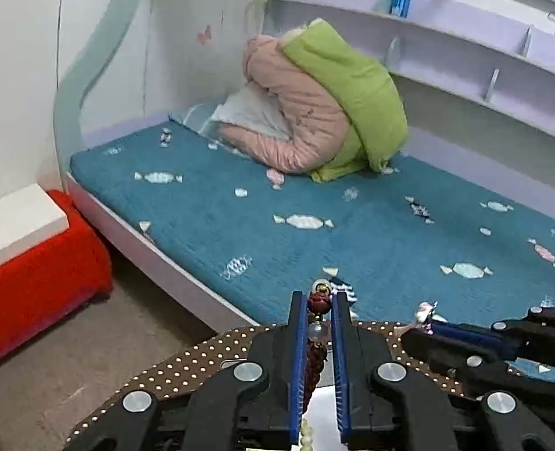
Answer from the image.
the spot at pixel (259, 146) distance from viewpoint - 1.30 m
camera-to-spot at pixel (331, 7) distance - 1.47 m
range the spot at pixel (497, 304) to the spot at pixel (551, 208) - 0.83 m
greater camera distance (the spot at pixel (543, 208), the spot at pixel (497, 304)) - The spot at pixel (543, 208)
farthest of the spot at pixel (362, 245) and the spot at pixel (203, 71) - The spot at pixel (203, 71)
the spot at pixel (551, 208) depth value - 1.26 m
